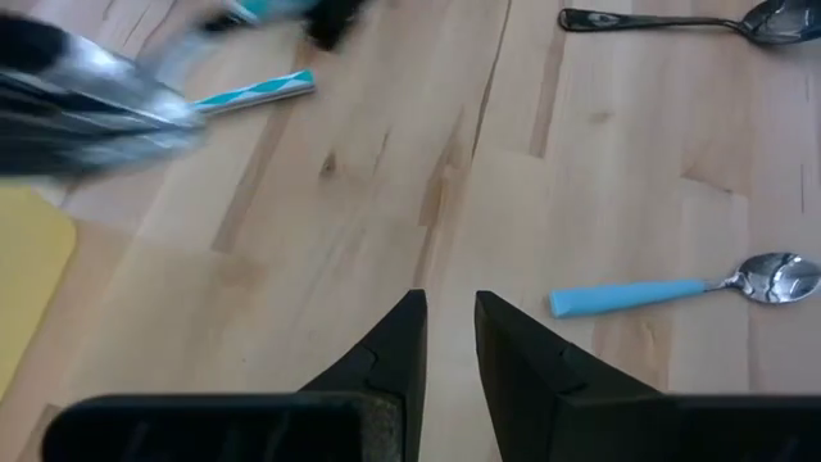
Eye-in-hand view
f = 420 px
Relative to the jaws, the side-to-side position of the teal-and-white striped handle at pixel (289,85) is 89 mm left.
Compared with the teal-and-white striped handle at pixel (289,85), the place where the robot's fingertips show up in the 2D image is lower.
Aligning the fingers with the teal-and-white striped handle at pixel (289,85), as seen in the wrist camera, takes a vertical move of 55 mm up.
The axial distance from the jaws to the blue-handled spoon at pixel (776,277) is 115 mm.
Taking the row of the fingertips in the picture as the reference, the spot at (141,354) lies below it.
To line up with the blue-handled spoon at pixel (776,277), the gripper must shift right.
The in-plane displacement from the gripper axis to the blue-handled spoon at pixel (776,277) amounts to 195 mm right and 47 mm down.
